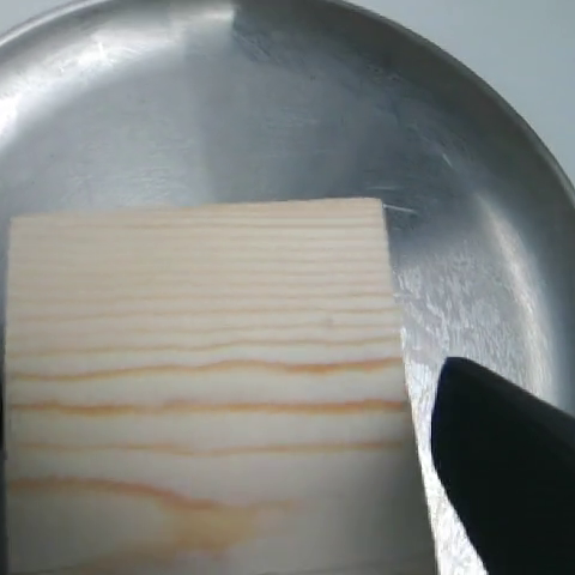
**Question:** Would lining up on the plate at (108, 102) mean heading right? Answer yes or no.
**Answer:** No

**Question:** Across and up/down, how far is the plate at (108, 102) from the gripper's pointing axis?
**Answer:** Left: 38 millimeters, up: 53 millimeters

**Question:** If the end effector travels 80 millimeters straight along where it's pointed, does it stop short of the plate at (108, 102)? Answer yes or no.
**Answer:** Yes

